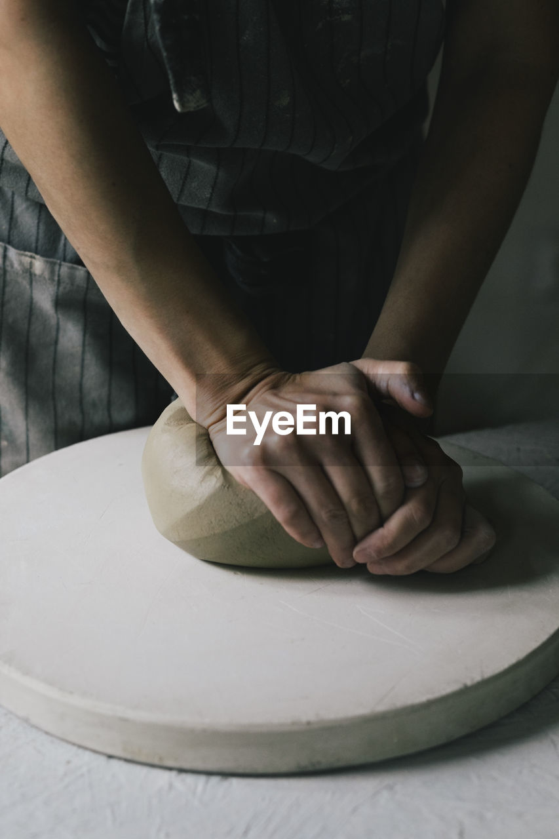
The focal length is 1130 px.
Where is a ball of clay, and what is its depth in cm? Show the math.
Pixel: (211, 502)
Edges: (147, 440), (301, 567)
Apparent size = √((301 − 147)² + (567 − 440)²) = 200 px
Physical size ≈ 11.5 cm
Distance = focal length × physical size / apparent size = 1130 × 11.5 / 200 = 65.0 cm
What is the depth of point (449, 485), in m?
0.65
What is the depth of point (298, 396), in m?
0.64
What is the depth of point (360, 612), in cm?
61.5
